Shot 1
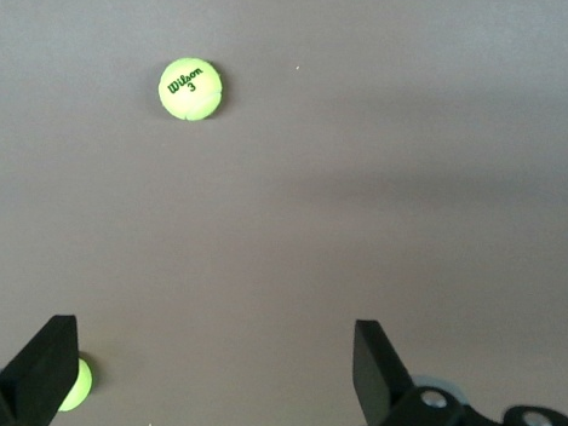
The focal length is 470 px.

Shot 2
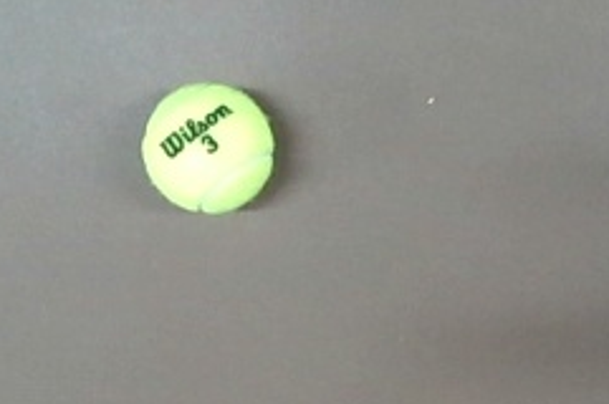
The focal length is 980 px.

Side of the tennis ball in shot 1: left.
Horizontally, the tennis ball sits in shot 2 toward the left.
